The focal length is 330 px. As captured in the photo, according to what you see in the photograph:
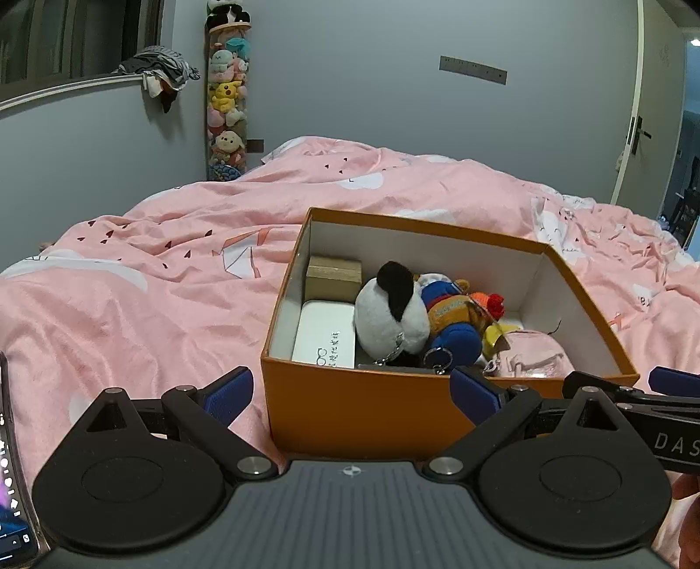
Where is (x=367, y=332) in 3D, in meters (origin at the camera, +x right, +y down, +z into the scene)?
(0.016, 0.038, 0.301)

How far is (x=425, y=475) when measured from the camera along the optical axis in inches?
2.30

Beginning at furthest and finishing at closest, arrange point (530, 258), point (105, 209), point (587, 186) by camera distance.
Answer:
point (587, 186) → point (105, 209) → point (530, 258)

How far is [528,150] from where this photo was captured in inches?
69.87

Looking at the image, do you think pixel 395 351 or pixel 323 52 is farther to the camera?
pixel 323 52

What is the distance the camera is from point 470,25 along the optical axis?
1.394 metres

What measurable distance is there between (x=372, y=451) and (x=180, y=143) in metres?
1.975

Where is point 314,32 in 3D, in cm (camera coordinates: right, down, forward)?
(-22.6, -160.2, 153.7)

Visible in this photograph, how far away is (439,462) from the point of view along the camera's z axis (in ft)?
0.200

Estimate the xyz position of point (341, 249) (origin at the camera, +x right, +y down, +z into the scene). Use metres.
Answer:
(-0.011, -0.049, 0.375)

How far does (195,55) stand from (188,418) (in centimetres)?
218.8

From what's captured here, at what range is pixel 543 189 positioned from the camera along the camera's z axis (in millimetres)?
983

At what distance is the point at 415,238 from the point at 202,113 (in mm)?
2025

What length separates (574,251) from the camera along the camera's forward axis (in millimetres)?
604

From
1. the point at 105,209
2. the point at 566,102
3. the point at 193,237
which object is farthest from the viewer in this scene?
the point at 566,102

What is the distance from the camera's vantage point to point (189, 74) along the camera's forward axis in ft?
3.995

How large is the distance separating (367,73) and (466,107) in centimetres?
64.9

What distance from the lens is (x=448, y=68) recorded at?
1.592 m

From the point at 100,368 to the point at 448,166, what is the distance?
706 mm

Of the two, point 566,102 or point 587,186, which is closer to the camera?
point 566,102

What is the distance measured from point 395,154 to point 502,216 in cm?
53.1

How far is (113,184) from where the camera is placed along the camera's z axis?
3.766 ft

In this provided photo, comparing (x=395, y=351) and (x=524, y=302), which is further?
(x=524, y=302)
